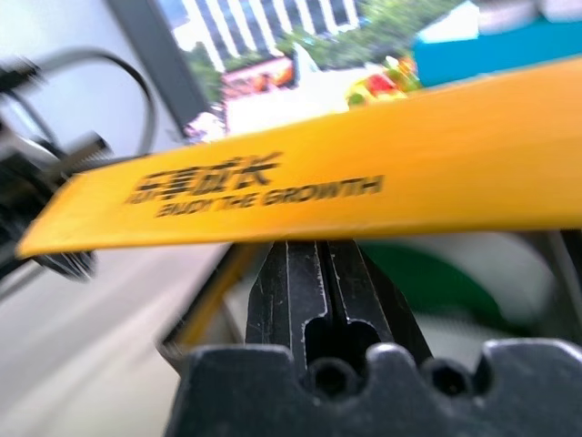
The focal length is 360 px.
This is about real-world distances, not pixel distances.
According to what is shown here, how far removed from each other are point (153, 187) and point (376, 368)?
9.0cm

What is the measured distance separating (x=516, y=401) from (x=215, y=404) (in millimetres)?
40

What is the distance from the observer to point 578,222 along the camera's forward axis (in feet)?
0.222

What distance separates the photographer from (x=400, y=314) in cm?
6.4

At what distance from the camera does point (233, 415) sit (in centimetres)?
4.7

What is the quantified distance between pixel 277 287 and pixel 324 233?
0.016 metres

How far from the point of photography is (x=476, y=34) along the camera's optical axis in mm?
351

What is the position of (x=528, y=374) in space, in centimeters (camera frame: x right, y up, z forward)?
(3.3, -2.2, 4.9)

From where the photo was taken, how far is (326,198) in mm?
79

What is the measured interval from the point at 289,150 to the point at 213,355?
5.8 cm

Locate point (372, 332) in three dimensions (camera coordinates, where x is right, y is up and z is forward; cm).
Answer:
(1.5, -2.0, 6.2)

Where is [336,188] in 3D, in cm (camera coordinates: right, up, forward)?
(1.1, 0.7, 8.0)

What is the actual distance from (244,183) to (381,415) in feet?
0.211

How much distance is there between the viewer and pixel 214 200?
9.7cm

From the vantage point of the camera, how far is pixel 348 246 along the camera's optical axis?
0.245 feet

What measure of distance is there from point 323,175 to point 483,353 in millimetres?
48

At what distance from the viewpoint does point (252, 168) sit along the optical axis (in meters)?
0.098

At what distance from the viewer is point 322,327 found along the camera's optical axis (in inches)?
2.45
